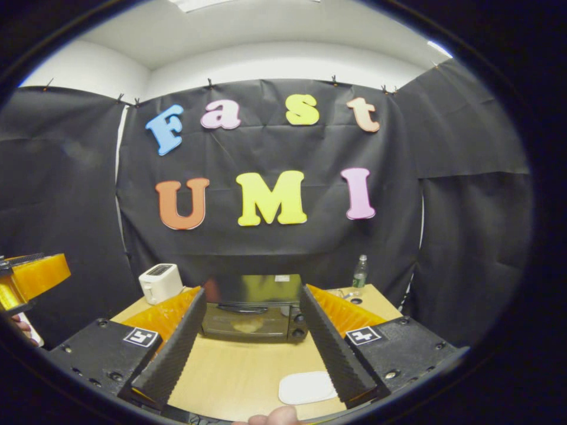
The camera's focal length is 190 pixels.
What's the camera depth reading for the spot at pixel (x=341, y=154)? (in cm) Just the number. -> 97.3
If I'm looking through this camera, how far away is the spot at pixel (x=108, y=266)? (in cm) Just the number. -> 61.5
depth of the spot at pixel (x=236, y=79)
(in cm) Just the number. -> 92.2
